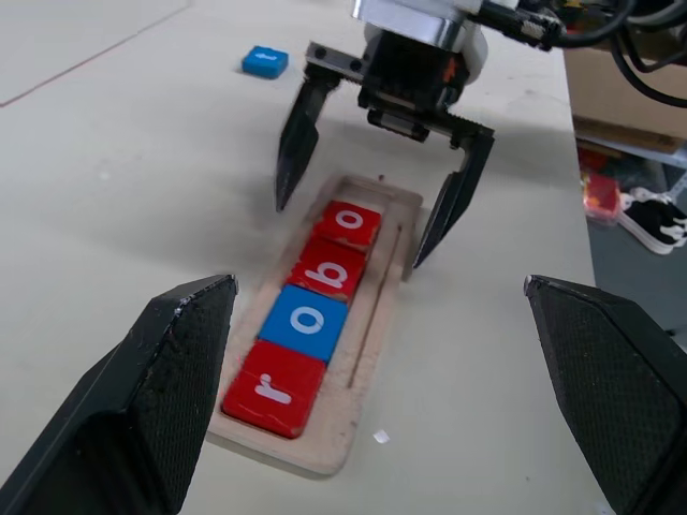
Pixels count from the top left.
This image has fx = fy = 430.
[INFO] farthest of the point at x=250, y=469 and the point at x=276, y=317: the point at x=276, y=317
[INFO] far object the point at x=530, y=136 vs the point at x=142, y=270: the point at x=530, y=136
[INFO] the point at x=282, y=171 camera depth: 22.3 centimeters
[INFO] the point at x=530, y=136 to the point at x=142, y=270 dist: 30.3 centimeters
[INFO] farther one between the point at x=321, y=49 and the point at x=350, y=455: the point at x=321, y=49
